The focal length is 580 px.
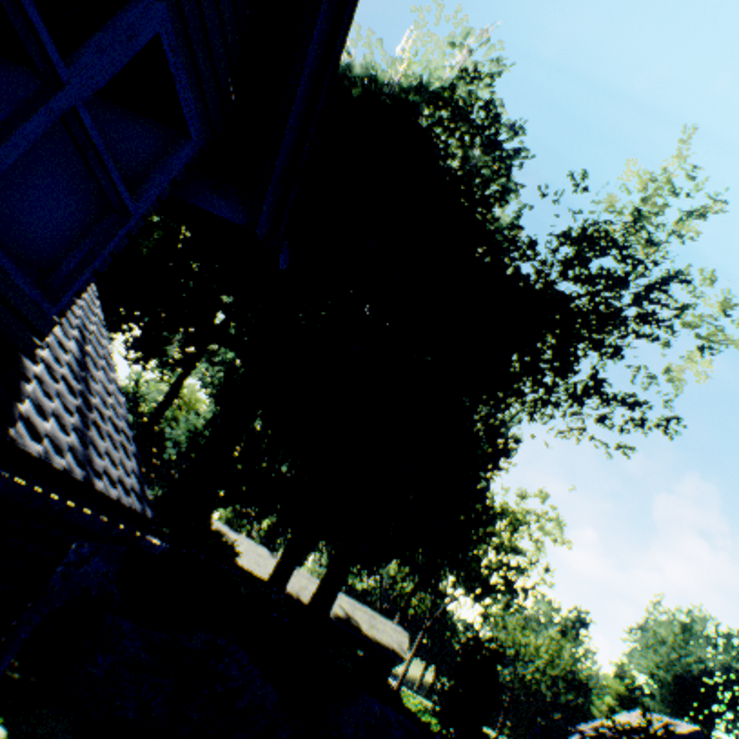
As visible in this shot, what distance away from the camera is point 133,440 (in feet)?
16.0

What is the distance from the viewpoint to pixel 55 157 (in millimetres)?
3591

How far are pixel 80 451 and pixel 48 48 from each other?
2.22m

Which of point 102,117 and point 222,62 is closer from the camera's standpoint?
point 222,62

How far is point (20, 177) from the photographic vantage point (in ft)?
11.5

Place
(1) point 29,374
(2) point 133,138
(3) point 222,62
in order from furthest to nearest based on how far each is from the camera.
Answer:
(2) point 133,138 > (3) point 222,62 > (1) point 29,374

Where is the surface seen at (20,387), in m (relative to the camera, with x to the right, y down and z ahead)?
(-1.75, 0.08, 2.88)

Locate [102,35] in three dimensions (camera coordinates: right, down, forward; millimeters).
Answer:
(-1252, -1570, 2509)

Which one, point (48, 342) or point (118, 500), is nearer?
point (48, 342)

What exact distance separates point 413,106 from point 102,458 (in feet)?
79.2

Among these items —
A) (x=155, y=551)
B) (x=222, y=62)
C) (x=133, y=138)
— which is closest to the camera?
(x=222, y=62)

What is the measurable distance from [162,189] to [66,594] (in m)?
2.71

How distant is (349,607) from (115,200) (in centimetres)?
5516

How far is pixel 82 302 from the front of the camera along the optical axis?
4766 mm

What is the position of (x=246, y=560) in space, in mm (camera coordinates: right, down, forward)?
(-10784, 16221, 52346)

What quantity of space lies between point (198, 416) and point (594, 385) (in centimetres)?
3081

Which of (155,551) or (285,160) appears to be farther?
(155,551)

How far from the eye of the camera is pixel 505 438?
133ft

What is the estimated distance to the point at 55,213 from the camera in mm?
3424

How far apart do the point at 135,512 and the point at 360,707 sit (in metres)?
13.8

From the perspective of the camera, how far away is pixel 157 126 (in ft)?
12.2

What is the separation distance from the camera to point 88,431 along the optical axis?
374 cm

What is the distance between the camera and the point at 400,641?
52313mm
